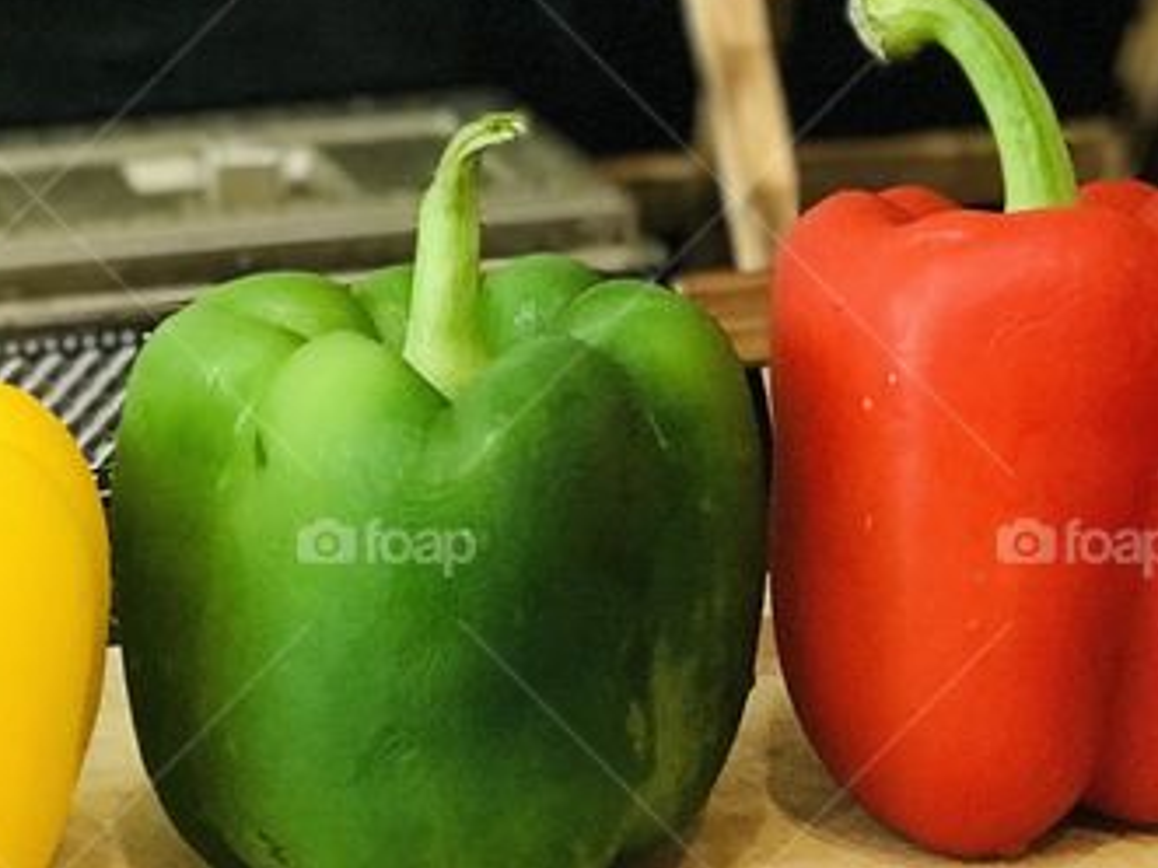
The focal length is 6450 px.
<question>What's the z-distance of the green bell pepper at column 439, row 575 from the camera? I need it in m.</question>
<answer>0.898</answer>
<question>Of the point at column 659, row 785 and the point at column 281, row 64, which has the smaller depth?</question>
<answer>point at column 659, row 785</answer>
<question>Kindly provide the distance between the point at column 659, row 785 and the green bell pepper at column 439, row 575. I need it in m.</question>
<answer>0.050</answer>
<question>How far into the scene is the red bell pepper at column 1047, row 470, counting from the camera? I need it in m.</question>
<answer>0.937</answer>
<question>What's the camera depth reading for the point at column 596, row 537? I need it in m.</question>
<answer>0.907</answer>
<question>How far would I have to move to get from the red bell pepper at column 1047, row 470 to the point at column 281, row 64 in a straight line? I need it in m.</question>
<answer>0.286</answer>
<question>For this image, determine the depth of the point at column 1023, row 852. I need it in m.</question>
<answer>0.950</answer>
